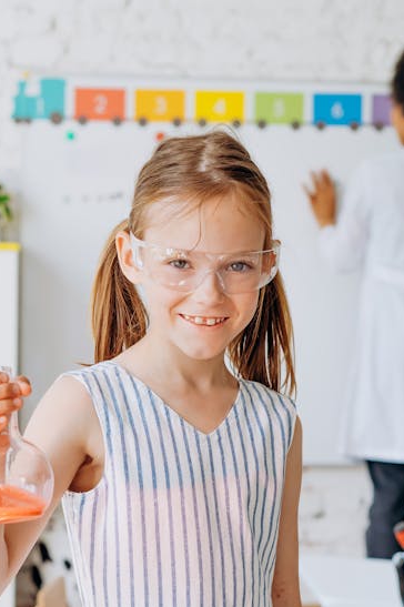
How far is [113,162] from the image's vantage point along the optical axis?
481 centimetres

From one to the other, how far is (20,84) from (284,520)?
352 cm

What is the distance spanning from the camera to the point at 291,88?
487 cm

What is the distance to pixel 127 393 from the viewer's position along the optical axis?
1393 mm

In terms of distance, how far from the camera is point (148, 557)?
4.44ft

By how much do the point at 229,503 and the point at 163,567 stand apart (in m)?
0.10

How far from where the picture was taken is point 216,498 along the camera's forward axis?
139 centimetres

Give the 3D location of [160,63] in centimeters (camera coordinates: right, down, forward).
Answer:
(-15, -84, 485)

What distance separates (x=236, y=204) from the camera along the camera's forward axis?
140cm

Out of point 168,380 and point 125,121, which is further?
point 125,121

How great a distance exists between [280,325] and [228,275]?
0.24m

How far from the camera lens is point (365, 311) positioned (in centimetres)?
444

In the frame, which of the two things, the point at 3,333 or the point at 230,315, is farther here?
the point at 3,333

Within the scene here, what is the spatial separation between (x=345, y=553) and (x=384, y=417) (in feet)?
2.90

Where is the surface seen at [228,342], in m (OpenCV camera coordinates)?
(0.03, 0.04, 1.42)

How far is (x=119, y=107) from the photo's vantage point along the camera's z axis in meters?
4.81

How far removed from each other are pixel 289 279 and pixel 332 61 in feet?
2.57

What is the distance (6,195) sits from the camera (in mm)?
4735

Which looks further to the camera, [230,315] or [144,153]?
[144,153]

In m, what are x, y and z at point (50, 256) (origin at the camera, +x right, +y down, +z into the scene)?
(-0.53, -0.16, 4.82)

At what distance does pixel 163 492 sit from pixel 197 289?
203 millimetres
